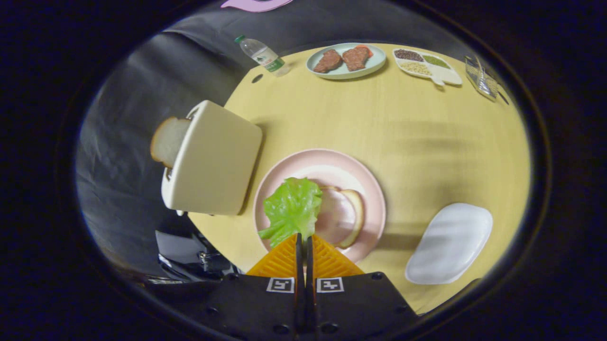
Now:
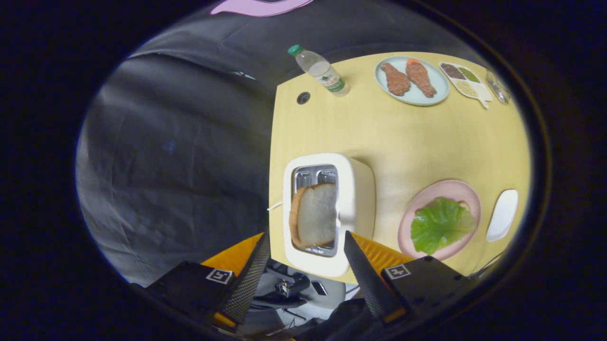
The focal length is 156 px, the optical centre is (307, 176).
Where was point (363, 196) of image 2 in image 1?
[213, 138]
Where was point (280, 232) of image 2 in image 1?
hidden
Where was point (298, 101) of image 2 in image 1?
[253, 81]
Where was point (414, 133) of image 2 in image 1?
[317, 103]
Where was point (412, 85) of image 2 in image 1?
[343, 64]
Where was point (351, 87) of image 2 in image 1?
[291, 70]
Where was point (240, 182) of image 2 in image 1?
hidden
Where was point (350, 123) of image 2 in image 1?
[271, 97]
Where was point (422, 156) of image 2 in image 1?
[314, 124]
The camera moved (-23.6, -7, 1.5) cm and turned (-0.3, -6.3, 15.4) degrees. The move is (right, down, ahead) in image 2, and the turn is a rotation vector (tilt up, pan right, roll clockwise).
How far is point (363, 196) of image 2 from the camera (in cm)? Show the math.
Match in image 1: (213, 138)
Lens distortion: too large to triangulate
Estimated depth: about 22.7 cm
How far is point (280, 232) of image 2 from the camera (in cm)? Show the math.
Match in image 1: hidden, so can't triangulate
Estimated depth: about 49.8 cm
